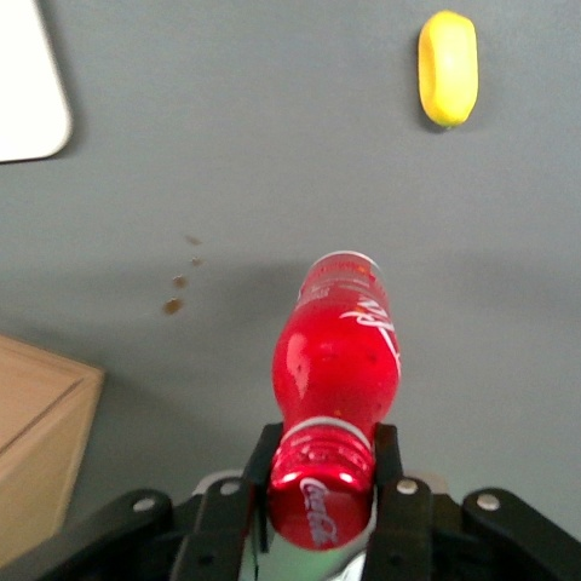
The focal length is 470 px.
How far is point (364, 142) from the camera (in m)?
0.411
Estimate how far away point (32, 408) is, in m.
0.405
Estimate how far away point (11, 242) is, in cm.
43.6
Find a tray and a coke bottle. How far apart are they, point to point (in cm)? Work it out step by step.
Tray: at (10, 85), depth: about 38.6 cm
Coke bottle: at (335, 363), depth: about 15.6 cm
Gap across the image: about 34.3 cm
Depth gap = 38.6 - 15.6 = 23.0 cm
Total distance = sqrt(gap across the image^2 + depth gap^2) = sqrt(34.3^2 + 23.0^2) = 41.3 cm
